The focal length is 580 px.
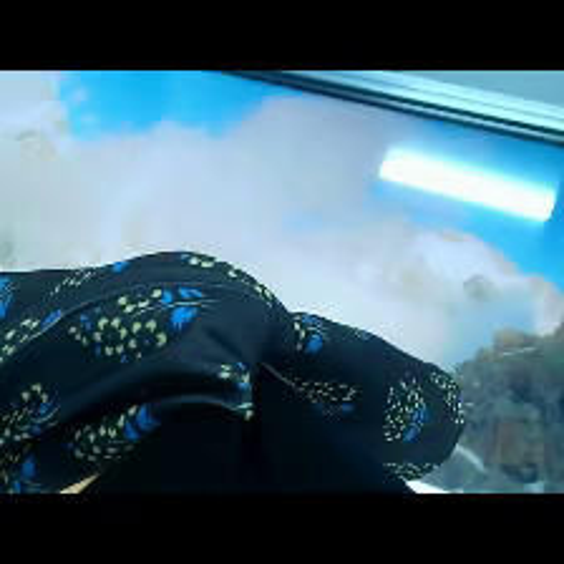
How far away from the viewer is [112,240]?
2.675 feet

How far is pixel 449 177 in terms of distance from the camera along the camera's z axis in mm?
886

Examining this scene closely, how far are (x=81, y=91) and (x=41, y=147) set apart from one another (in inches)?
6.28

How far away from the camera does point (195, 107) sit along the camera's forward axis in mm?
1002

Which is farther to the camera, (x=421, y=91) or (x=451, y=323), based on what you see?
(x=421, y=91)

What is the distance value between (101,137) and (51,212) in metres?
0.184

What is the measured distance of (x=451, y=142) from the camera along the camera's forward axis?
0.937 meters

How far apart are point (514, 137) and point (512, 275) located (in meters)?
0.305

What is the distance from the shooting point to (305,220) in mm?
836

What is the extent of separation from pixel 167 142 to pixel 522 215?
21.89 inches

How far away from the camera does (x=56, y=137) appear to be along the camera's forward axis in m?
0.953

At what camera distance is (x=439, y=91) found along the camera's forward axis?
39.53 inches

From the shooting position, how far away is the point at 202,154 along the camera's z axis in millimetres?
926

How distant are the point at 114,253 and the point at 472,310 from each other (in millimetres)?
481

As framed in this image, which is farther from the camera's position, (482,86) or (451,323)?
(482,86)

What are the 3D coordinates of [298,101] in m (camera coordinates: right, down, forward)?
(0.093, -0.369, 1.009)

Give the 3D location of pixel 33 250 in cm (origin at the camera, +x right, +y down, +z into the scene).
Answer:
(-29.3, -8.7, 80.3)

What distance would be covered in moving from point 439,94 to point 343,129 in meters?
0.190

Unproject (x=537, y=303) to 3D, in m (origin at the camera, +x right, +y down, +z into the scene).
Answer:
(0.373, -0.013, 0.739)

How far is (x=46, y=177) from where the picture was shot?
895mm
